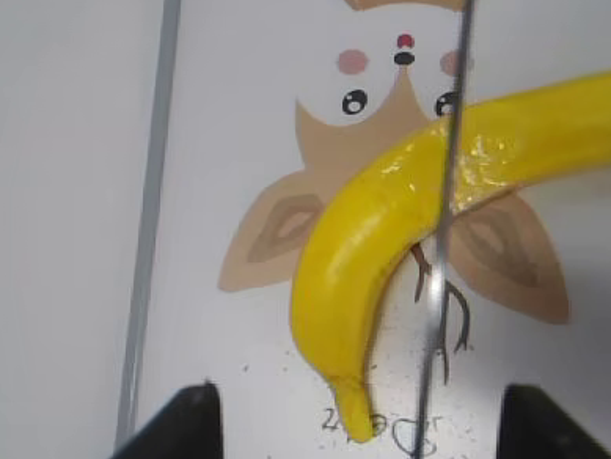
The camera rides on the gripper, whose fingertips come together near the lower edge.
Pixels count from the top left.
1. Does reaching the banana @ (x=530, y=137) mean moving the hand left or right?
Relative to the end effector, the banana @ (x=530, y=137) falls on the right.
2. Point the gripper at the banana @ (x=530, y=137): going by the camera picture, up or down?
Aiming the end effector at the banana @ (x=530, y=137) requires, in the camera image, a move up.
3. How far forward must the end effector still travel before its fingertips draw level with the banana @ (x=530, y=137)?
The gripper's remaining advance to be level with the banana @ (x=530, y=137) is 0.162 m.
